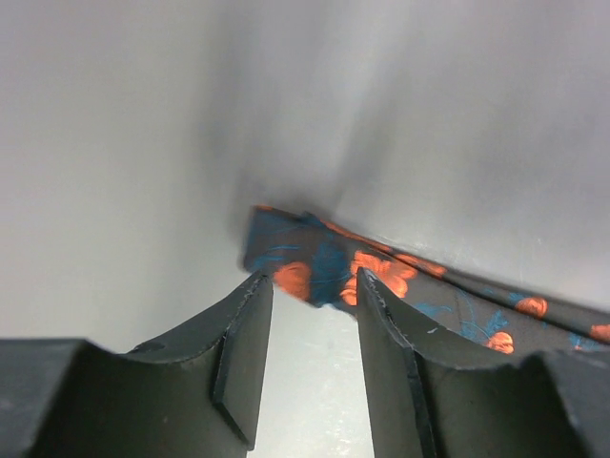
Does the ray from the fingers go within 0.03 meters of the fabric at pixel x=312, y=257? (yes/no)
No
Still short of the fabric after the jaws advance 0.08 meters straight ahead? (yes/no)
No
